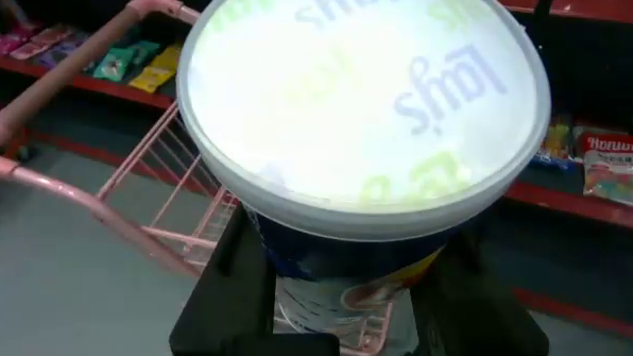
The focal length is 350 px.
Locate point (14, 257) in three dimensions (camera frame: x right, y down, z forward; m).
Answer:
(-1.135, 0.299, 1.267)

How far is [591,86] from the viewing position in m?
0.852

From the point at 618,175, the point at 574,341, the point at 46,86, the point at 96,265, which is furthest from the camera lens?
the point at 96,265

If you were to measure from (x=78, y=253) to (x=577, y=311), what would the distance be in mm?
1665

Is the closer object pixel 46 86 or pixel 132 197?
pixel 46 86

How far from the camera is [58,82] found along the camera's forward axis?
47.9 centimetres

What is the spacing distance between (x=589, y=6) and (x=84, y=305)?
1.501 m

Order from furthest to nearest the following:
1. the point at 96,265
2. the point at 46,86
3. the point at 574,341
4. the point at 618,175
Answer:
the point at 96,265 > the point at 574,341 > the point at 618,175 > the point at 46,86

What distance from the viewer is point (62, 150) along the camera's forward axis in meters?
1.541

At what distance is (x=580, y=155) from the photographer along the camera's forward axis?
783 millimetres

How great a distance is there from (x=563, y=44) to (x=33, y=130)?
199.5cm

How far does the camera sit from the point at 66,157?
1521mm

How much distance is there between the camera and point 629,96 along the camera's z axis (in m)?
0.842

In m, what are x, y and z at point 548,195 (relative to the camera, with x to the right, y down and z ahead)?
(0.506, 0.038, 0.756)

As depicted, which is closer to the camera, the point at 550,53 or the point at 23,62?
the point at 550,53

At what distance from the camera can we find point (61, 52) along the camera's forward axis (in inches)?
45.85

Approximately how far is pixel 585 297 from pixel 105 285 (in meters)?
1.538

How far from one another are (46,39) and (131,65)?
0.424m

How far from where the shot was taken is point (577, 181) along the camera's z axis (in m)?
0.758

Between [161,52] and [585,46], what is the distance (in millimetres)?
1178

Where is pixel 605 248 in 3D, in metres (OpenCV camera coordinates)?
(0.903, 0.219, 1.081)

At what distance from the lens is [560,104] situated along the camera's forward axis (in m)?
0.859
